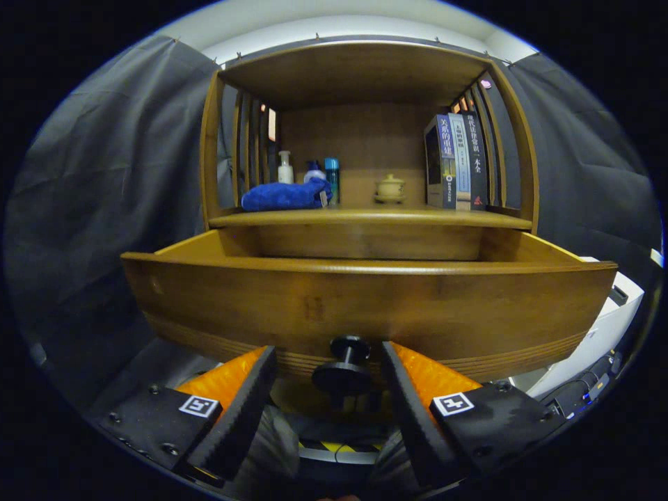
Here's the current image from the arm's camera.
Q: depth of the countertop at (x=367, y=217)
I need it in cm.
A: 35 cm.
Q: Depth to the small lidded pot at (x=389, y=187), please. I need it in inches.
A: 24 in.
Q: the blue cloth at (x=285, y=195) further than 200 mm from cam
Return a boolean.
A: True
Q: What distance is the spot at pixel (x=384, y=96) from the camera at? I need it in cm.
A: 55 cm.
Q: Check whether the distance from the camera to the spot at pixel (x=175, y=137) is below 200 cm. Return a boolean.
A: True
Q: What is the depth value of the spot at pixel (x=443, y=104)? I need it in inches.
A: 21 in.
